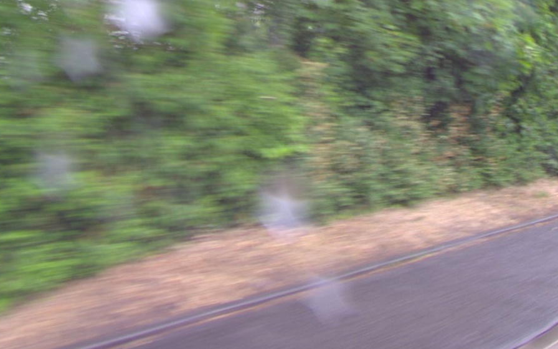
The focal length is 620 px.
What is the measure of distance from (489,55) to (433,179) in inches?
79.4

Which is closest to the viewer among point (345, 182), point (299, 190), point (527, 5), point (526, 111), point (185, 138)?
point (185, 138)

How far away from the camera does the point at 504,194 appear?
8677mm

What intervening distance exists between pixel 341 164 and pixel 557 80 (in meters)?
5.46

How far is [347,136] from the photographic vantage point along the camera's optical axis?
21.2 feet

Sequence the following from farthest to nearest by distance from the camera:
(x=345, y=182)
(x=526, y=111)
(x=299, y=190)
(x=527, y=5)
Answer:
(x=526, y=111)
(x=527, y=5)
(x=345, y=182)
(x=299, y=190)

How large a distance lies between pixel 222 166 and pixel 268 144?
2.70 feet

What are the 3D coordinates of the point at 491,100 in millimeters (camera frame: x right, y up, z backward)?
(2698, 939, -8218)

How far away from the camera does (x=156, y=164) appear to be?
487 centimetres

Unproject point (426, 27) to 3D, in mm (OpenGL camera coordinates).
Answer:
(2012, 1946, -8590)

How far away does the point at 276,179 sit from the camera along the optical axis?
18.8 ft

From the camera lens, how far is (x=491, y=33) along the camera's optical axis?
327 inches

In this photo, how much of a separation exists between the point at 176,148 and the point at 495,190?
5.77 metres

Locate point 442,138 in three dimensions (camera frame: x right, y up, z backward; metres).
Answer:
(2.00, 0.45, -7.88)

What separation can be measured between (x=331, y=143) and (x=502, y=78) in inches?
105

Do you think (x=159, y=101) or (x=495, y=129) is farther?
(x=495, y=129)

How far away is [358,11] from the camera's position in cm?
676

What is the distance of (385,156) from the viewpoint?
6.84 meters

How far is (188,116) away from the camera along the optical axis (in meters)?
4.86

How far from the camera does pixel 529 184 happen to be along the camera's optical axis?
9.54 meters

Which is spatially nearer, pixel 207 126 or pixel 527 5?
pixel 207 126

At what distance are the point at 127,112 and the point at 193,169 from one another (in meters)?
0.93

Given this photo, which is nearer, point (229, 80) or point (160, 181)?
point (160, 181)
